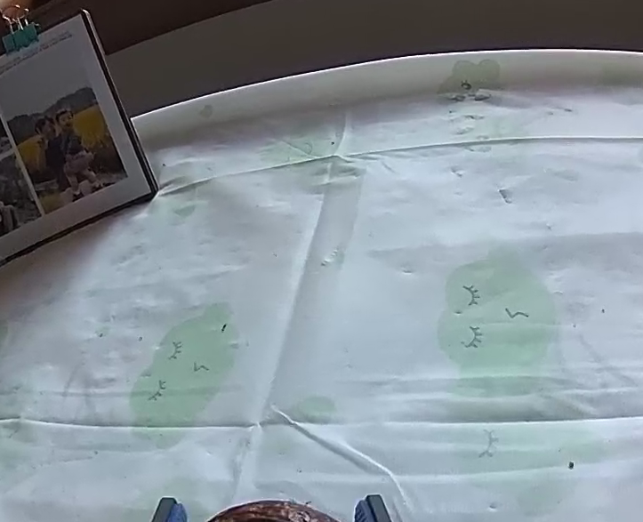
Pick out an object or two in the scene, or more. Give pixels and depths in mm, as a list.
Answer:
- round desk (586, 249): 211 mm

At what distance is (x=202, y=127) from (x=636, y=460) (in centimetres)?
37.1

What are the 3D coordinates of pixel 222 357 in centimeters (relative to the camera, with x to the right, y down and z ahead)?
(-3.9, 3.8, 21.1)

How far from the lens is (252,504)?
4.16 inches

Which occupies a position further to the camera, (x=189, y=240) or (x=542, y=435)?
(x=189, y=240)

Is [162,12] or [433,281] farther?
[162,12]

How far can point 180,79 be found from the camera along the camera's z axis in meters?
0.700

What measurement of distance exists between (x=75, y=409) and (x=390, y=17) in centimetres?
57.7

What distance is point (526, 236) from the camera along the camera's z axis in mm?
225

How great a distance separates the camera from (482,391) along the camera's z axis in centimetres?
16.8

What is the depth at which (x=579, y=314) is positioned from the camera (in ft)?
0.604

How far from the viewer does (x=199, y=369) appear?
8.22 inches

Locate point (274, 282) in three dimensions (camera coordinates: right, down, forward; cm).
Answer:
(-2.1, 0.9, 24.1)

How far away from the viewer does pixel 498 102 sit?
0.339 m

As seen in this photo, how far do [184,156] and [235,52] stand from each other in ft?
1.103

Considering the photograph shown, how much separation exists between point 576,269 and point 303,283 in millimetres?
115

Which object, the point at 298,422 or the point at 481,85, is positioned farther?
the point at 481,85

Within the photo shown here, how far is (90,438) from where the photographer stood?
0.193 meters
